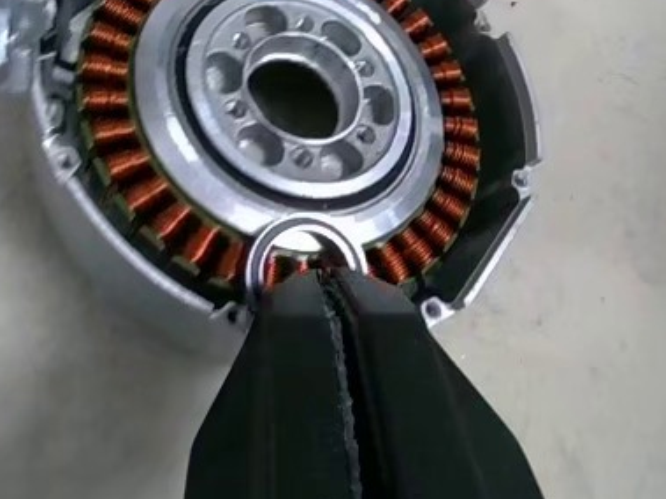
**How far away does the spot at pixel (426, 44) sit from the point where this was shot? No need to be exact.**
15 cm

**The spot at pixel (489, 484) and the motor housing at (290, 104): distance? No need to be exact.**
9 cm

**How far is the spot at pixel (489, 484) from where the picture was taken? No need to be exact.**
6 cm

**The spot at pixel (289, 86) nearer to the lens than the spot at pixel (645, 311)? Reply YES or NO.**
YES

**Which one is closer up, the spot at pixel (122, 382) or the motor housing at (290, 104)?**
The spot at pixel (122, 382)

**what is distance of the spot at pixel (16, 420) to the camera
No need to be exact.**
11 cm

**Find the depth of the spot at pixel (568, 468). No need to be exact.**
15 cm

